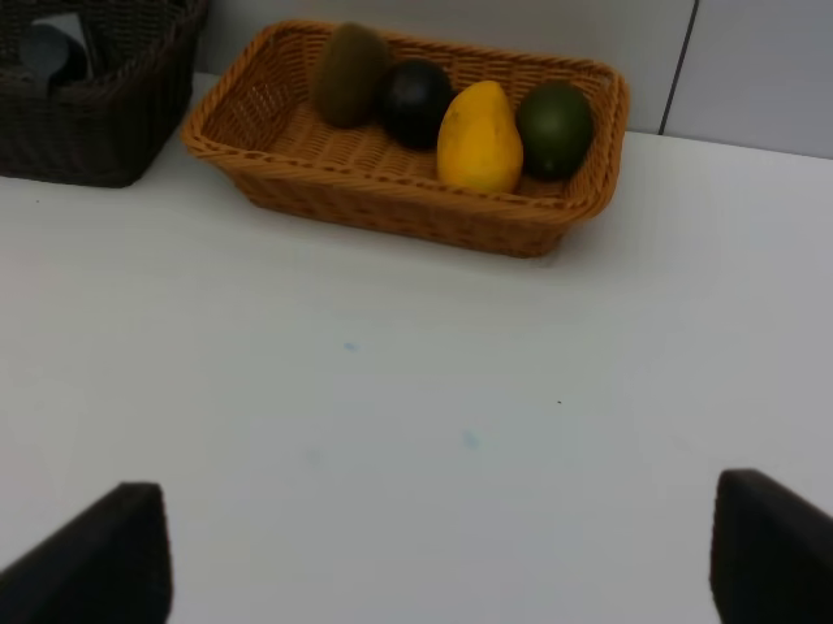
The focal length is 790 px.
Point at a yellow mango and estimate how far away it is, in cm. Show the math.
Pixel: (478, 143)
Endpoints: (439, 136), (518, 136)
Apparent size = 518 - 439 = 79 px
Physical size ≈ 5.8 cm
Distance = focal length × physical size / apparent size = 790 × 5.8 / 79 = 58.0 cm
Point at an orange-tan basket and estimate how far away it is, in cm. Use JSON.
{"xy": [296, 165], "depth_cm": 54.0}
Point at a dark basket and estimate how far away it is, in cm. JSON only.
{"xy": [99, 130], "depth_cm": 56.4}
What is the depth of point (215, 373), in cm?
49.6
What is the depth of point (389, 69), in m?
0.63
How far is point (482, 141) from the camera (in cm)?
55.8
